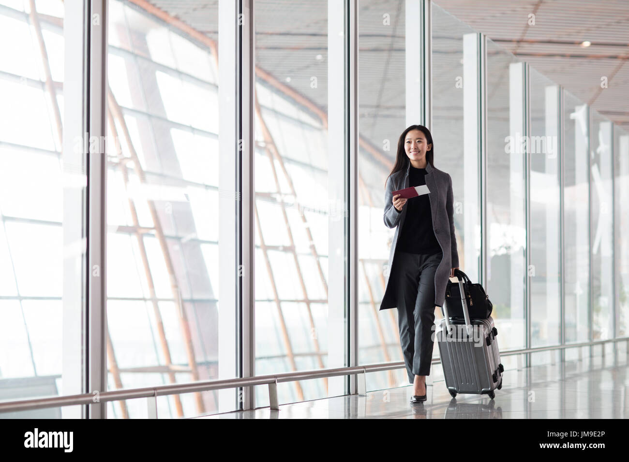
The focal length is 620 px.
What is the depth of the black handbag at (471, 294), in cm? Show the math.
Edge pixels: (458, 269), (458, 320)
Actual span ~ 30.0 cm
Span in pixels = 320 - 269 = 51 px
Depth = focal length * actual span / span in pixels = 620 * 30.0 / 51 = 364.7 cm
